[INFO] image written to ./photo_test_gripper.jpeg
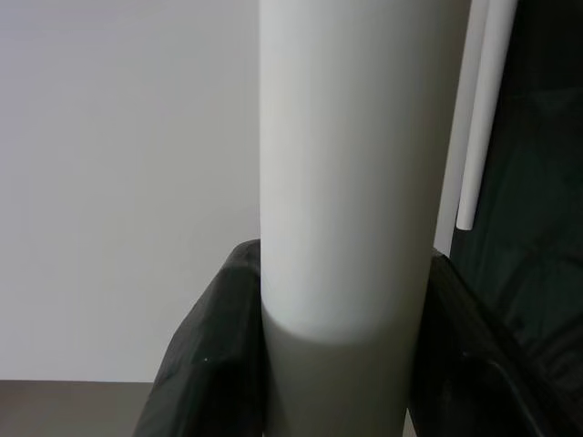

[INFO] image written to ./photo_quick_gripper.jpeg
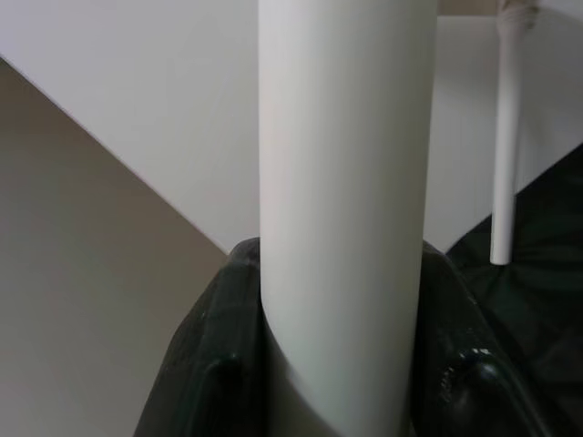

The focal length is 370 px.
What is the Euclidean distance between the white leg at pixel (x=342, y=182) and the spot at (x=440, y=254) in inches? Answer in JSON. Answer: {"estimate_in": 1.2}
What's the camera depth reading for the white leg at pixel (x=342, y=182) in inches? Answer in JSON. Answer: {"estimate_in": 2.3}
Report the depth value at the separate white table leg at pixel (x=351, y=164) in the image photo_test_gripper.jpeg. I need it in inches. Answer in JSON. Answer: {"estimate_in": 2.2}
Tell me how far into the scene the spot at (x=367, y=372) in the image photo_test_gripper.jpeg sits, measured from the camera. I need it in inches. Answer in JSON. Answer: {"estimate_in": 2.5}
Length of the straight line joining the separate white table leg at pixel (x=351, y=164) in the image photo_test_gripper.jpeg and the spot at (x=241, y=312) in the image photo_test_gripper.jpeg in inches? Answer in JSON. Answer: {"estimate_in": 1.2}
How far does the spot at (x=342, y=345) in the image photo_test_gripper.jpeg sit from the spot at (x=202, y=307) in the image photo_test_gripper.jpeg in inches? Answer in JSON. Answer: {"estimate_in": 1.0}
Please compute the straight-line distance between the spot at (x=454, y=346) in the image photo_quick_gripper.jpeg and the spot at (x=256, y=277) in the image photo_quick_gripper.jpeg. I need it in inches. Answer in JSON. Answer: {"estimate_in": 1.4}
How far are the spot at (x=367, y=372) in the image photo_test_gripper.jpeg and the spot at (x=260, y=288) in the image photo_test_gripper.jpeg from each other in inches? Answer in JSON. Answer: {"estimate_in": 0.9}
